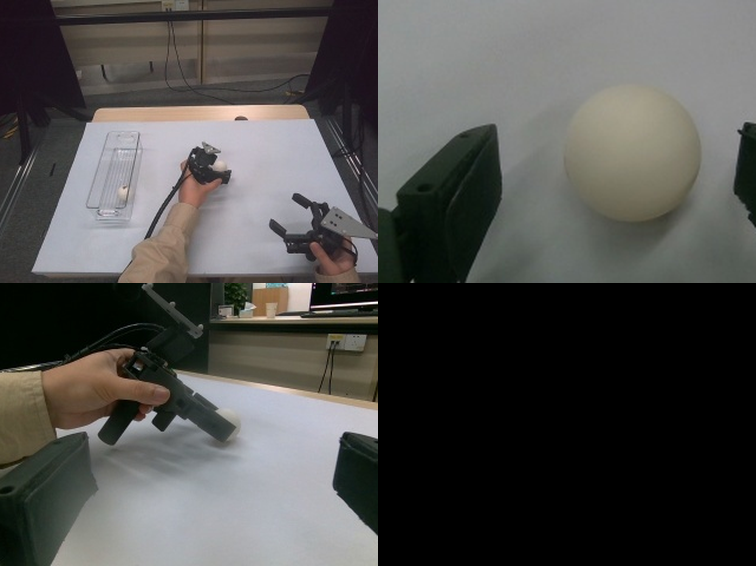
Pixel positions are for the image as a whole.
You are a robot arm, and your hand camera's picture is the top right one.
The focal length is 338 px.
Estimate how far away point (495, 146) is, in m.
0.090
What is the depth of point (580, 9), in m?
0.162
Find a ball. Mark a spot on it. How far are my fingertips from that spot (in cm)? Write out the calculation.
Where the fingertips would meet: pixel (614, 146), depth ≈ 11.4 cm
Ball: pixel (632, 152), depth ≈ 8.5 cm
Ahead = object depth − fingertip depth = 8.5 − 11.4 = -2.9 cm
Right of the fingertips ≈ 0.2 cm
Down from the fingertips ≈ 0.0 cm
Total distance = √(ahead² + right² + down²) = √((-2.9)² + 0.2² + 0.0²) = 2.9 cm
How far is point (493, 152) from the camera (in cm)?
8.9
